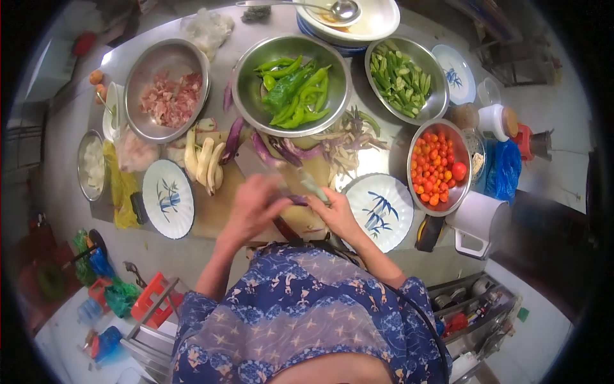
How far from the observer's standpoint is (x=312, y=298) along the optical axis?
0.24 metres

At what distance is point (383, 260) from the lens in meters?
0.37

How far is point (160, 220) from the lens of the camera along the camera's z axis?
19.96 inches

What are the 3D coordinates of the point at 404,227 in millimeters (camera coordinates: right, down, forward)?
(317, 96, 536)

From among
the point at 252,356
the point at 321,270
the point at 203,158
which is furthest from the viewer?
the point at 203,158

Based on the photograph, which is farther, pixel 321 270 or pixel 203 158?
pixel 203 158

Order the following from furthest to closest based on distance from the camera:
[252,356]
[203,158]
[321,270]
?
[203,158], [321,270], [252,356]

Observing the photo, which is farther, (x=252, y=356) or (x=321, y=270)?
(x=321, y=270)

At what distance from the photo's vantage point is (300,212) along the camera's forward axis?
53.3 centimetres

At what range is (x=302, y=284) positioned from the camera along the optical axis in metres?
0.27

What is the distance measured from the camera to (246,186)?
366 millimetres

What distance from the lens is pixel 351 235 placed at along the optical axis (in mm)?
370

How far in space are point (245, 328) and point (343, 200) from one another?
0.28 metres

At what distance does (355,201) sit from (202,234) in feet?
1.50

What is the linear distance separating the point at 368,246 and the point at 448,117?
1.473 ft

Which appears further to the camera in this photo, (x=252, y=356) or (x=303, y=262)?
(x=303, y=262)

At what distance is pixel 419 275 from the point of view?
1481 millimetres

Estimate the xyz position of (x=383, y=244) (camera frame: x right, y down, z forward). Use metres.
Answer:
(0.251, 0.145, 0.547)

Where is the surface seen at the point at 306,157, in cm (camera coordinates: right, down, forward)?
(1.5, -9.3, 47.0)

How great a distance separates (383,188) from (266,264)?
38.0 centimetres

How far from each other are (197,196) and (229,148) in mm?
174

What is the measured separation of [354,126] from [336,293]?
41.2cm

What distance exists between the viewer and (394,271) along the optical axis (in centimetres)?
36.6
